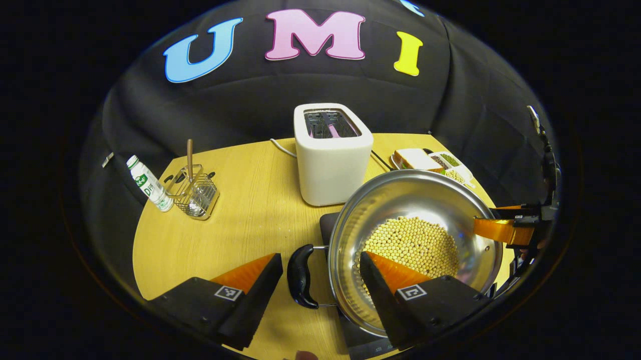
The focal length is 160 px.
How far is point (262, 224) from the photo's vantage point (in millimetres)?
301

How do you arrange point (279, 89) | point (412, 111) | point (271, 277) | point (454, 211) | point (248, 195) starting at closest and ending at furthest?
point (271, 277), point (454, 211), point (248, 195), point (279, 89), point (412, 111)

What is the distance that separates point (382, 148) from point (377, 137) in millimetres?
78

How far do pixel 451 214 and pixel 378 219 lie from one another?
0.138 m

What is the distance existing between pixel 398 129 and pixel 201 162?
84.4cm

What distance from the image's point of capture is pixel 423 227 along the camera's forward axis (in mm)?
208

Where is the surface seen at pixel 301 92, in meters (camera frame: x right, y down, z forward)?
(-0.064, -0.372, 0.487)

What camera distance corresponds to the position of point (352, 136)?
25.8 centimetres

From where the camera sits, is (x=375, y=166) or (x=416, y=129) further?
(x=416, y=129)

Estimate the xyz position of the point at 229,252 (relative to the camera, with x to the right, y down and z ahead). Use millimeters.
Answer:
(-174, 152, 250)

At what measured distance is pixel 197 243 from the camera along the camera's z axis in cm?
25.4

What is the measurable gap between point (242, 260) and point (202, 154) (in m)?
0.522

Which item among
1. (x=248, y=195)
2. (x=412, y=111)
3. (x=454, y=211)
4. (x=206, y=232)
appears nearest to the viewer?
(x=454, y=211)

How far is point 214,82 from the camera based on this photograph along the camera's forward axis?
362mm

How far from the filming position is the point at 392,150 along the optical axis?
1.469ft

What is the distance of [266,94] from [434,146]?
2.130ft

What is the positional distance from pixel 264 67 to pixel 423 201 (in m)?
0.615

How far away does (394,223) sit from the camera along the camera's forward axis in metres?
0.216

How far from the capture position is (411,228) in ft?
0.684

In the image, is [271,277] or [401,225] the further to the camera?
[401,225]

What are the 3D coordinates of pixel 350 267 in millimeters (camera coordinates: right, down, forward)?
(38, 115, 167)

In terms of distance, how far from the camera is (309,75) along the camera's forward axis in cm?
43.8
